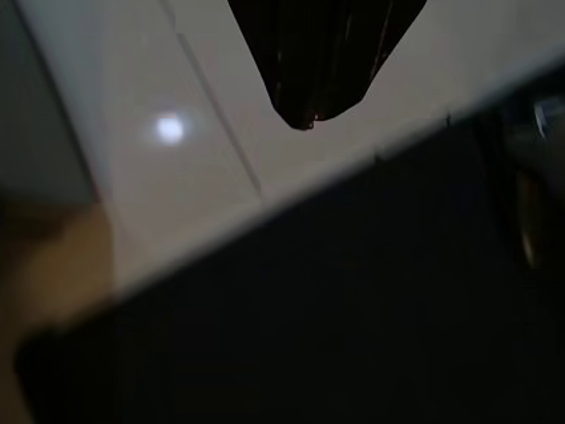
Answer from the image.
Identify whichever of the point at (4, 265) and the point at (383, 44) lies farther from the camera.
(a) the point at (4, 265)
(b) the point at (383, 44)
Answer:
(a)
For the point at (305, 12) and the point at (56, 23), which is farther from the camera?
(a) the point at (56, 23)
(b) the point at (305, 12)
Answer:
(a)
The point at (56, 23) and the point at (4, 265): distance?
(a) 39.1 centimeters
(b) 73.9 centimeters
Answer:
(a)
Farther one, the point at (347, 23) or the point at (77, 204)?
(a) the point at (347, 23)
(b) the point at (77, 204)
Answer:
(b)
What's the distance from my viewpoint to the point at (383, 11)?
(a) 7.6 centimeters
(b) 16.3 centimeters
Answer:
(a)
